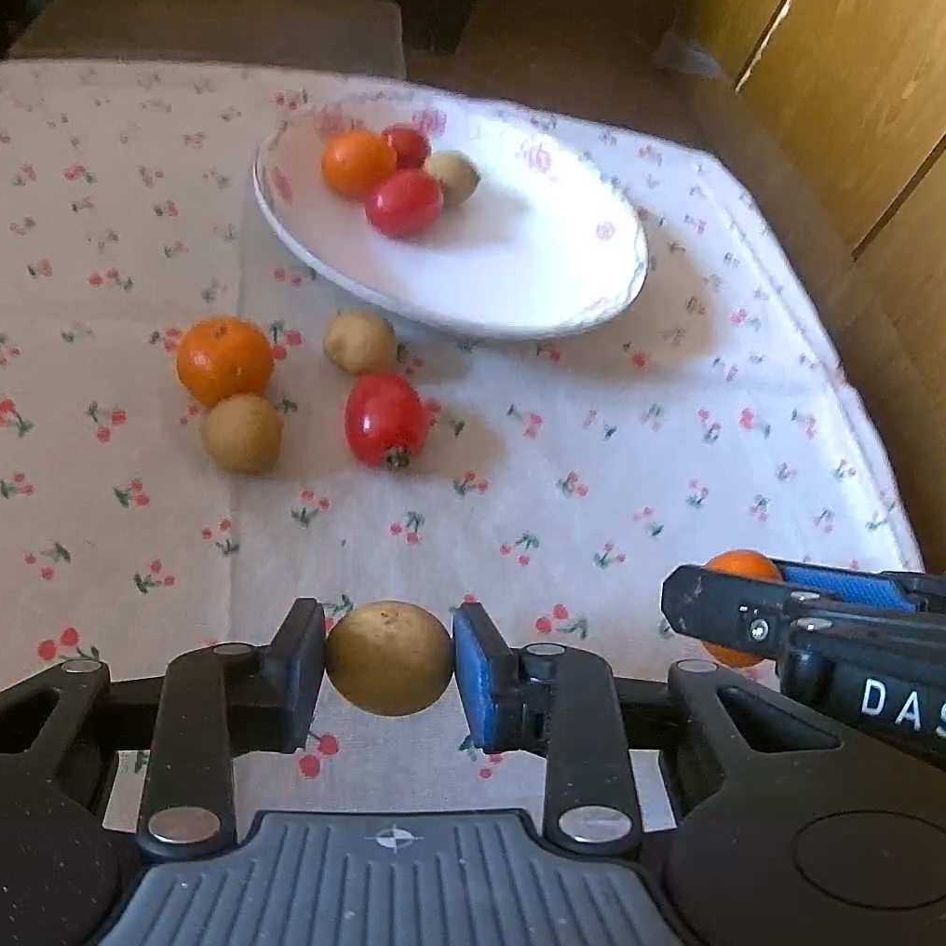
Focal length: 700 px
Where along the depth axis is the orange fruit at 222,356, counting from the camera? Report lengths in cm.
Approximately 22.8 cm

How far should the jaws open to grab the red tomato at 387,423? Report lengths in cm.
Approximately 2.9 cm

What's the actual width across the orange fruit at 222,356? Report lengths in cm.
Approximately 3.3 cm

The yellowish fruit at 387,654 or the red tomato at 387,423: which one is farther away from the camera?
The red tomato

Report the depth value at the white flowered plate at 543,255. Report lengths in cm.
Approximately 33.1 cm

